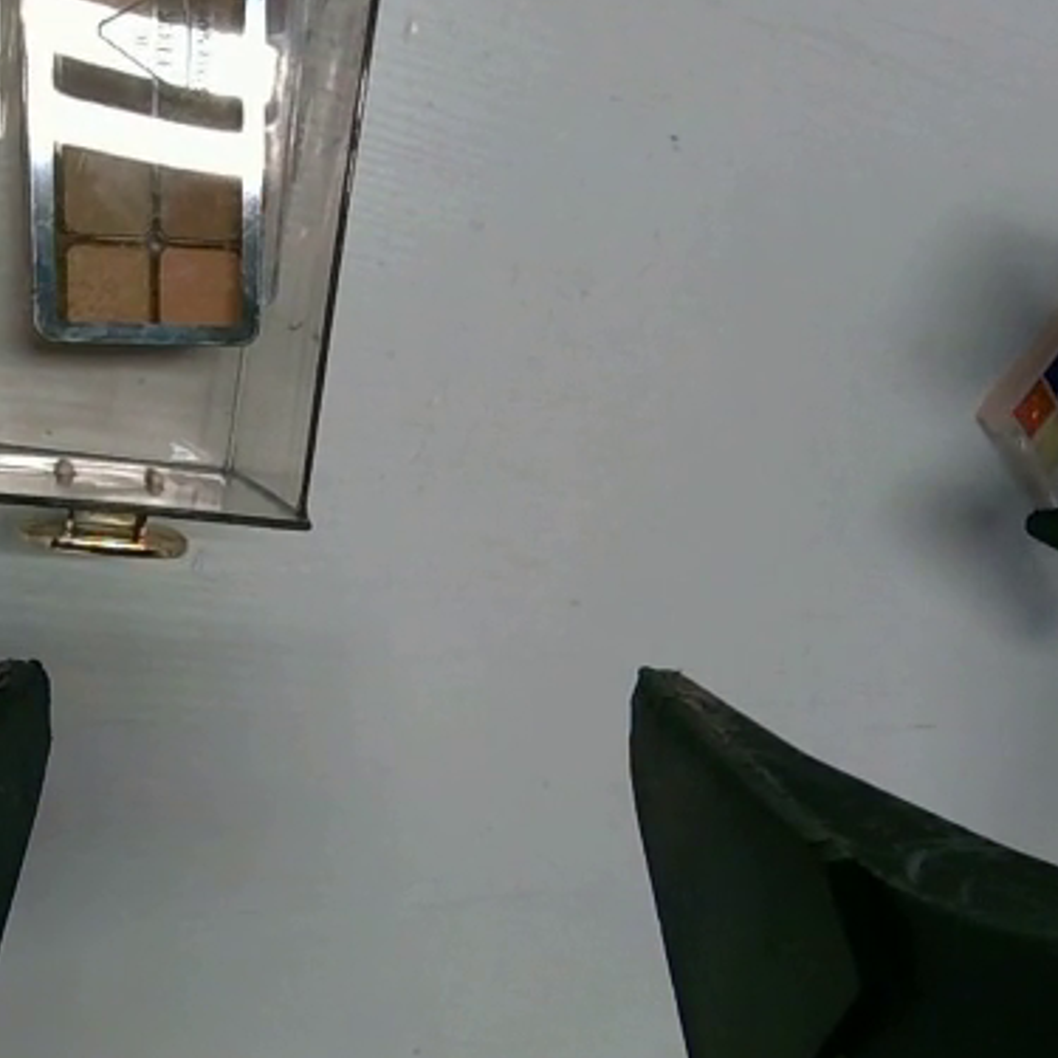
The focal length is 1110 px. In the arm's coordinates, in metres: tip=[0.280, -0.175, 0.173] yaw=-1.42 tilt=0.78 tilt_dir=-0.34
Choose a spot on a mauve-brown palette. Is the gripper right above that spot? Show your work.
Mauve-brown palette: at (156, 131)
Going straight down, the gripper lands at: (138, 537)
Error right in the image ≈ 0.009 m
Error up in the image ≈ 0.090 m
Image right, in the arm's axes = (cos(yaw), sin(yaw)) = (cos(-1.42), sin(-1.42)) = (0.150, -0.989)
Image up, in the arm's axes = (-sin(yaw), cos(yaw)) = (0.989, 0.150)
Move = error right × image right + error up × image up = 0.009 × (0.150, -0.989) + 0.090 × (0.989, 0.150) = (0.090, 0.005) m
Target = tip + move = (0.280, -0.175) + (0.090, 0.005) = (0.370, -0.170) m
Length of the move = √(0.090² + 0.005²) = 0.090 m
Lined up (within 0.02 m)? 0.090 ≥ 0.02, so no
